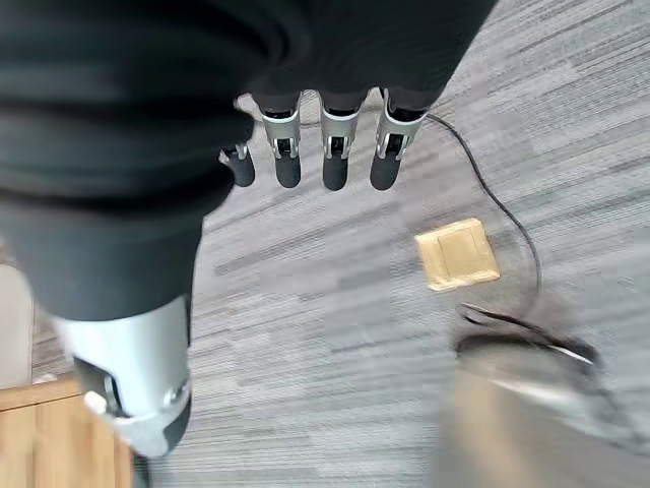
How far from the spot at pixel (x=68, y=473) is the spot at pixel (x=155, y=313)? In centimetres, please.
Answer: 78.6cm
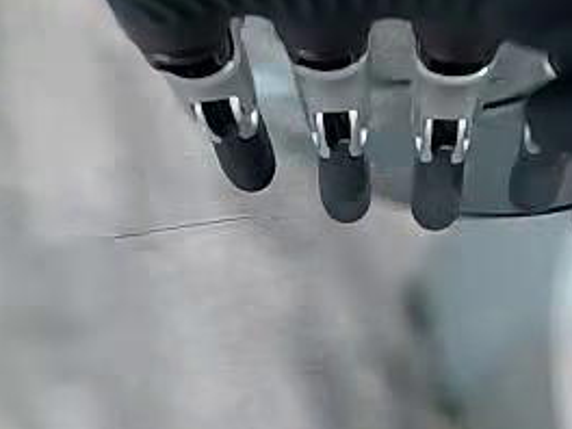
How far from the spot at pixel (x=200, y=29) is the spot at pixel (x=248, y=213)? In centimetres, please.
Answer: 55.6cm
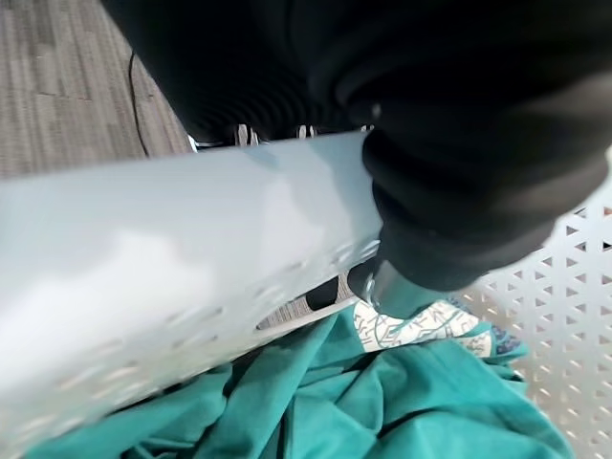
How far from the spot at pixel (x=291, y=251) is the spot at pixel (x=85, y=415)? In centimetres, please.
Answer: 8.8cm
